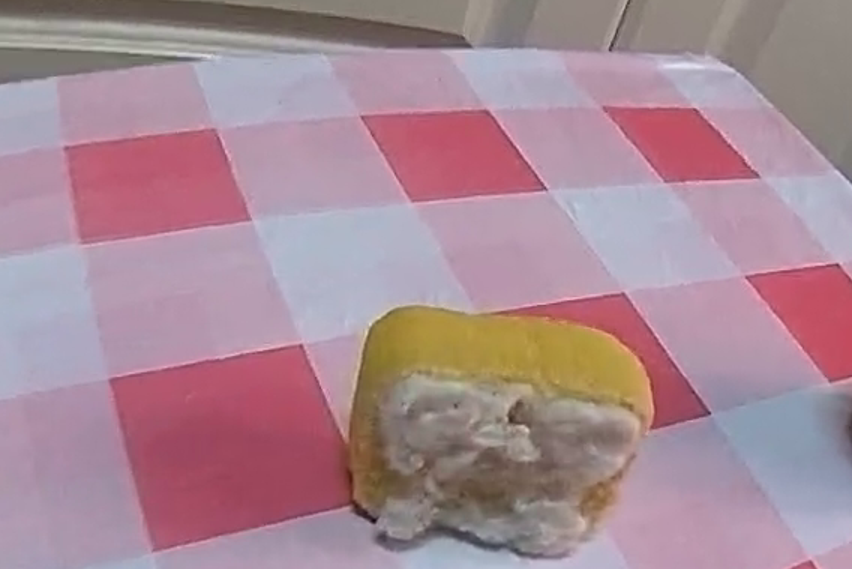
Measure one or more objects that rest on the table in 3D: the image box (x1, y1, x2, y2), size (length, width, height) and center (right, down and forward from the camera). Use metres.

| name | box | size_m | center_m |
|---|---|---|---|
| yellow sponge | [348, 306, 652, 555] | [0.062, 0.030, 0.055] | [0.012, 0.039, 0.215] |

